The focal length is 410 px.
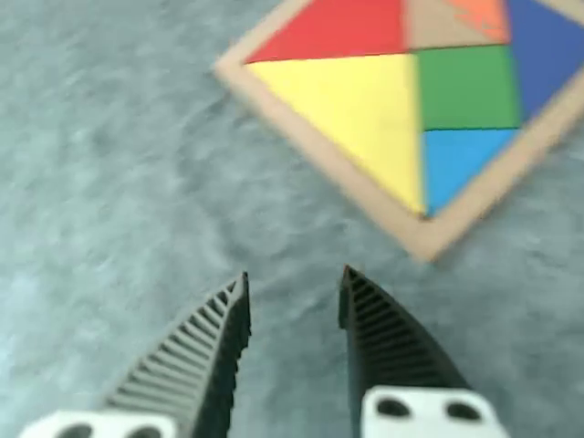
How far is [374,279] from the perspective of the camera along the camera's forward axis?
150 mm

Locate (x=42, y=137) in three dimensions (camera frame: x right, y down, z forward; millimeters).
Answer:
(-109, -35, 190)

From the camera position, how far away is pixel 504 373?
0.455 ft

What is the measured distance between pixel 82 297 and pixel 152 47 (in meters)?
0.112

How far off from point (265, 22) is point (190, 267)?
107 millimetres

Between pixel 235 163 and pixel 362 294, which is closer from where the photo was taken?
pixel 362 294

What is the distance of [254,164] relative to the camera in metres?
0.162

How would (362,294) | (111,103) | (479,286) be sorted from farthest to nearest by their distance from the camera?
(111,103)
(479,286)
(362,294)

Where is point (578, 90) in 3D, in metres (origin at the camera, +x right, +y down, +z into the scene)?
(0.110, -0.046, 0.154)

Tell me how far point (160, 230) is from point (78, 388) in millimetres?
66

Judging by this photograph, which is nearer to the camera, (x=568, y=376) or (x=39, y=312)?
(x=568, y=376)

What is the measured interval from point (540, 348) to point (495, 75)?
9.9cm

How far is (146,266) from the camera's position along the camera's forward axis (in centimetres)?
16.3

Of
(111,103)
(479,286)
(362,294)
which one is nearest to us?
(362,294)

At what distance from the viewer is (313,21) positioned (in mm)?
175

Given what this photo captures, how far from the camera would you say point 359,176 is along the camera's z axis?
15.9 cm

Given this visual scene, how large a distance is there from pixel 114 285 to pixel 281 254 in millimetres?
68

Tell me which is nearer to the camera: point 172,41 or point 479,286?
point 479,286

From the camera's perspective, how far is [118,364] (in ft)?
0.521

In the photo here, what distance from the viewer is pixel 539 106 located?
0.508 feet

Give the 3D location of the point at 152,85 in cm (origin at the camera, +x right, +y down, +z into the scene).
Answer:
(-5.6, -5.6, 18.1)

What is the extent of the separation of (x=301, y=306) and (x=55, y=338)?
0.098m

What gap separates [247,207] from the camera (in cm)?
15.9
